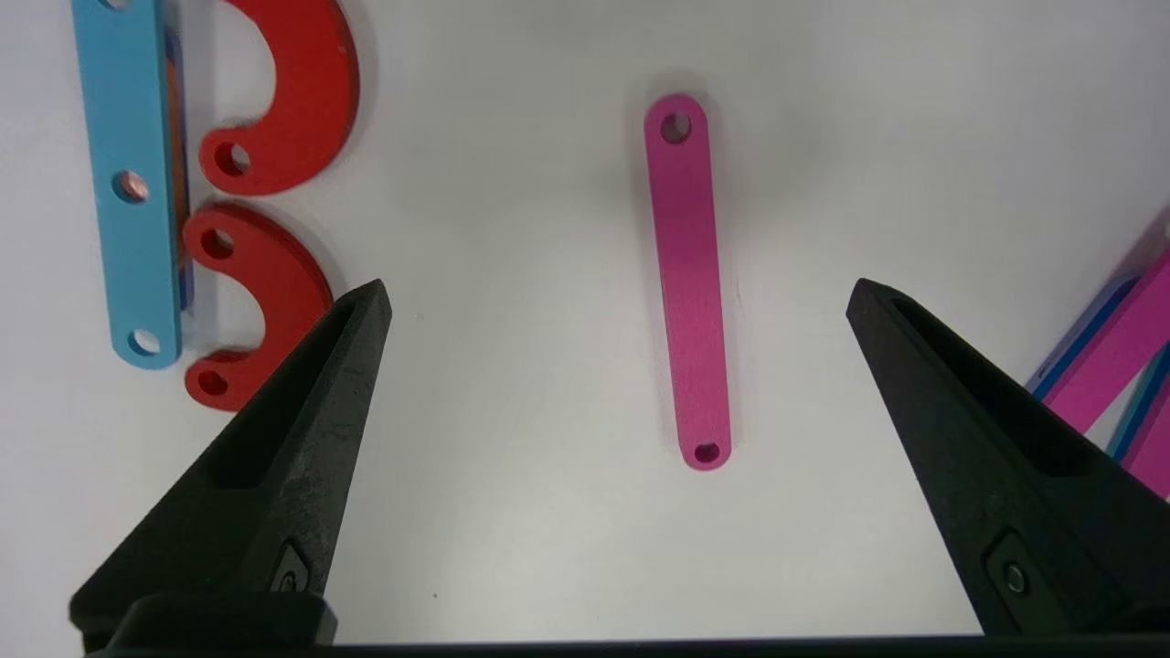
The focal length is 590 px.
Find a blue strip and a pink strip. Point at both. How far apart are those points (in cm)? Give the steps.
Blue strip: pixel (120, 33), depth ≈ 15.1 cm
Pink strip: pixel (676, 152), depth ≈ 17.0 cm
Difference in the image plane ≈ 14.9 cm
Depth difference = 17.0 - 15.1 = 1.9 cm
Straight-line distance = sqrt(difference in the image plane^2 + depth difference^2) = sqrt(14.9^2 + 1.9^2) = 15.0 cm
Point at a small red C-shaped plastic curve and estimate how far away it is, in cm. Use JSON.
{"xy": [294, 140], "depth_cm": 16.6}
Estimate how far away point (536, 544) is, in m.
0.237
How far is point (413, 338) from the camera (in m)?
0.200
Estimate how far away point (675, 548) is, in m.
0.238
